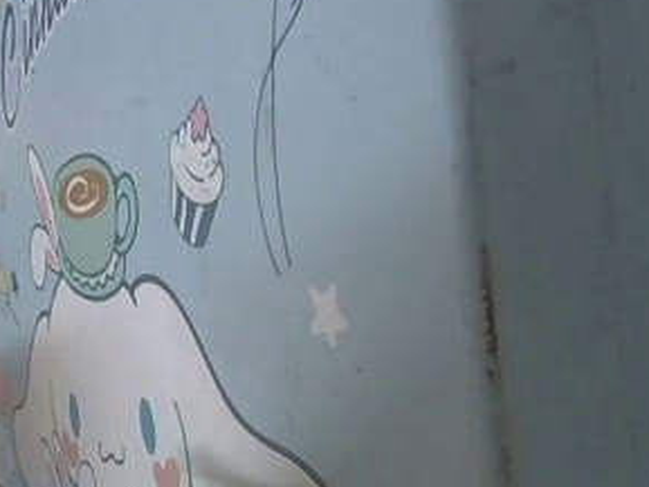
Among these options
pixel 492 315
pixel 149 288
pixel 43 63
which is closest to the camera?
pixel 492 315

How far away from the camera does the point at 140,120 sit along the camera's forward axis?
4.93 inches

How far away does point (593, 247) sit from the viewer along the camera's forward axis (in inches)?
3.11

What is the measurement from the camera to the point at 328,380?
8.8 cm

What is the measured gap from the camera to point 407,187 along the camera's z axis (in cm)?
7.8

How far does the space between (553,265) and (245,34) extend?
0.043 meters

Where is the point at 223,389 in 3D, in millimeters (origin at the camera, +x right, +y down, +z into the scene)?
(-12, 18, 107)

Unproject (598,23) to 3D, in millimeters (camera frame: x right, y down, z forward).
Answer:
(23, -18, 82)

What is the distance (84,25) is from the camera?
14.2 cm

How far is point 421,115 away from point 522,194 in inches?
0.41

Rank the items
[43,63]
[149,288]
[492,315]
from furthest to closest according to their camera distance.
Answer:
1. [43,63]
2. [149,288]
3. [492,315]

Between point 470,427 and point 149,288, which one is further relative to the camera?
point 149,288

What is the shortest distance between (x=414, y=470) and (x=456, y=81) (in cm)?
3.3

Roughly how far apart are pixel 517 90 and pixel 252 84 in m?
0.033

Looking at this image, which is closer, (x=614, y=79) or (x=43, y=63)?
(x=614, y=79)

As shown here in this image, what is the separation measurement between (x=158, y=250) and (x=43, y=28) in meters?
0.061

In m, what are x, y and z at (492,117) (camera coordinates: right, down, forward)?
(0.013, -0.010, 0.074)

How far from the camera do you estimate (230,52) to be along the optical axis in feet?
0.338

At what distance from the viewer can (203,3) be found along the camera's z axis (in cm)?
10.9

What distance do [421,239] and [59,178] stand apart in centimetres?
9.6

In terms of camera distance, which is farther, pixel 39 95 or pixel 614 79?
pixel 39 95

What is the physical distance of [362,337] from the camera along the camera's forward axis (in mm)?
84

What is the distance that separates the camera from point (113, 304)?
0.137 m
